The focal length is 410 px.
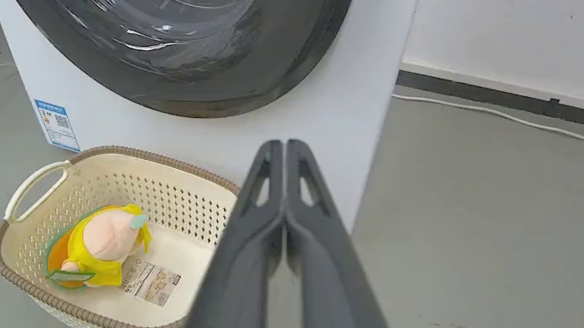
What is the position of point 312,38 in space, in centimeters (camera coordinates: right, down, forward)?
(2.2, -13.0, 41.9)

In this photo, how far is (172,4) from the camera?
0.529 meters

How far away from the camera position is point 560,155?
0.925 m

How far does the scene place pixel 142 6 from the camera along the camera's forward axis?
540 mm

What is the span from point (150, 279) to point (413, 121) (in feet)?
2.218

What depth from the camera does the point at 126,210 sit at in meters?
0.590

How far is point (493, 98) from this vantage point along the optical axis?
3.363ft

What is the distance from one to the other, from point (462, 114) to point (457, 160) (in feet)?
0.584

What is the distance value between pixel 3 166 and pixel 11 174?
0.035 meters

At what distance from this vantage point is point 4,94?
0.956 metres

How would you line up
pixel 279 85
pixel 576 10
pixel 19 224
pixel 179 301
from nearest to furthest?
1. pixel 279 85
2. pixel 19 224
3. pixel 179 301
4. pixel 576 10

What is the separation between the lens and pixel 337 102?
51.8cm

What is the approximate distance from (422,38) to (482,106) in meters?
0.229

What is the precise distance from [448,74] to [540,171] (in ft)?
1.004

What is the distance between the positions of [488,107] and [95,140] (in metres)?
0.901

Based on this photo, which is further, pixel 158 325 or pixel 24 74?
pixel 24 74

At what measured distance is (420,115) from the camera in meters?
1.004

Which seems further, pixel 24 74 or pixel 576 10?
pixel 576 10

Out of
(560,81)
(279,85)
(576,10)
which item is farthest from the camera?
(560,81)

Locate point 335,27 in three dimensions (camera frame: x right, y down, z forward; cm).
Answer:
(4.4, -13.6, 40.1)

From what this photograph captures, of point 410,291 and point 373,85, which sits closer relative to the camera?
point 373,85

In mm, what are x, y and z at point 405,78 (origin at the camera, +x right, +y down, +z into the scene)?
(292, -223, 1059)

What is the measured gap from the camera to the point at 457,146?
0.927 metres
